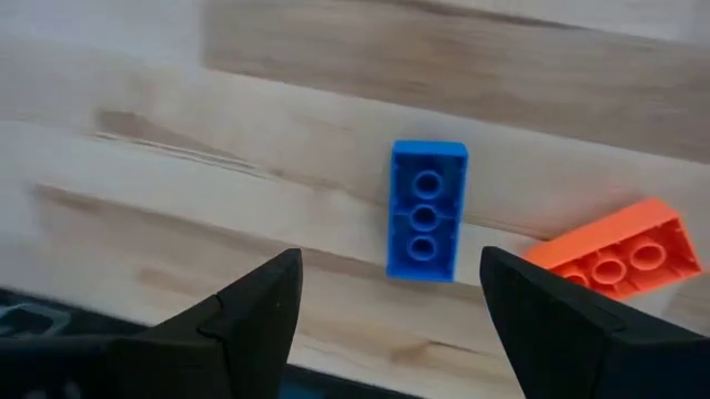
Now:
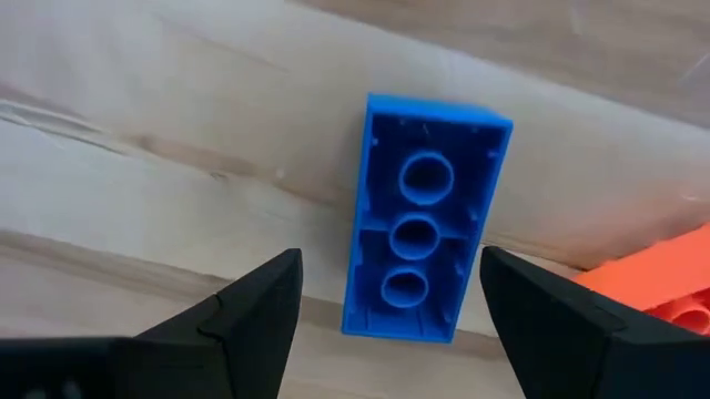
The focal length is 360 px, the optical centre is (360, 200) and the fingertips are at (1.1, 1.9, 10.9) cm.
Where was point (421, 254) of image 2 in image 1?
[429, 228]
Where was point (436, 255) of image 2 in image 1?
[438, 228]
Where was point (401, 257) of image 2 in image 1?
[417, 230]
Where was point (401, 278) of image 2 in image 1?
[419, 242]
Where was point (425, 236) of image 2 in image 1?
[430, 217]
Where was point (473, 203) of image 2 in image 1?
[455, 197]
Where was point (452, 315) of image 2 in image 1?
[451, 265]
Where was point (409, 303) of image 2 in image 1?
[426, 257]
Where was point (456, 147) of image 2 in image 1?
[443, 167]
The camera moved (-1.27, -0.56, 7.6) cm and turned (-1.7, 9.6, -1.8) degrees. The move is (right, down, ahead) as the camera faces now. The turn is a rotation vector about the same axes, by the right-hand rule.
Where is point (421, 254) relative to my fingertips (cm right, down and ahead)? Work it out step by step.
Same point in image 1: (429, 228)
Lens distortion: small
With the camera's turn undone = (429, 228) rotated by (1.7, -9.6, 1.8) degrees = (367, 218)
Shift in x = 367 − 421 = -54 px
Pixels from centre = 367 − 360 = 7 px
Depth = (focal length × move right − pixels from centre × move ahead) ÷ shift = (360 × (-1.27) − 7 × 7.6) ÷ (-54) = (-457.2 − 53.2) ÷ (-54) = -510.4 ÷ (-54) = 9.5 cm
Right of the camera = (x − centre x) × depth ÷ focal length = (421 − 360) × 9.5 ÷ 360 = 1.6 cm
Down from the camera = (y − centre y) × depth ÷ focal length = (254 − 200) × 9.5 ÷ 360 = 1.4 cm
Offset = (right, down, depth) − fingertips = (1.6, 1.4, 9.5) − (1.1, 1.9, 10.9) = (0.5, -0.5, -1.4) cm
Would the fingertips close on that exact spot? yes
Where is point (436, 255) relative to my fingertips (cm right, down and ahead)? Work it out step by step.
Same point in image 1: (438, 228)
Lens distortion: small
With the camera's turn undone = (438, 228) rotated by (1.7, -9.6, 1.8) degrees = (376, 218)
Shift in x = 376 − 436 = -60 px
Pixels from centre = 376 − 360 = 16 px
Depth = (focal length × move right − pixels from centre × move ahead) ÷ shift = (360 × (-1.27) − 16 × 7.6) ÷ (-60) = (-457.2 − 121.6) ÷ (-60) = -578.8 ÷ (-60) = 9.6 cm
Right of the camera = (x − centre x) × depth ÷ focal length = (436 − 360) × 9.6 ÷ 360 = 2.0 cm
Down from the camera = (y − centre y) × depth ÷ focal length = (255 − 200) × 9.6 ÷ 360 = 1.5 cm
Offset = (right, down, depth) − fingertips = (2.0, 1.5, 9.6) − (1.1, 1.9, 10.9) = (0.9, -0.4, -1.3) cm
Would the fingertips close on that exact spot? yes
